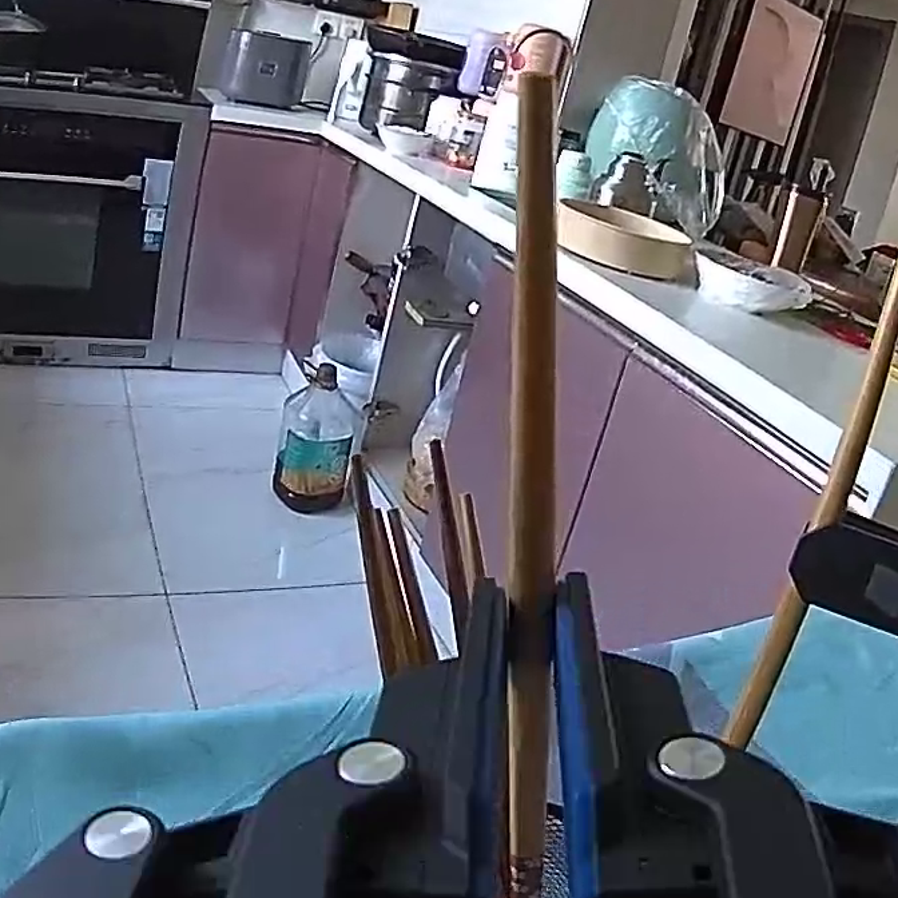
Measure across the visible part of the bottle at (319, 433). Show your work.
Physical span ≈ 32.6 cm
Edges: (308, 513), (330, 363)
Span in pixels = √((330 − 308)² + (513 − 363)²) = 152 px
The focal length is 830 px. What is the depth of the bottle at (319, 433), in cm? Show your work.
Depth = focal length × physical span ÷ span in pixels = 830 × 32.6 ÷ 152 = 178.0 cm
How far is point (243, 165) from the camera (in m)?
1.99
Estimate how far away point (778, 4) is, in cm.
322.4
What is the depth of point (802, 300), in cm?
106.5
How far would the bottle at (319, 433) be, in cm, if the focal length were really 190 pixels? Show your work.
Depth = focal length × physical span ÷ span in pixels = 190 × 32.6 ÷ 152 = 40.8 cm
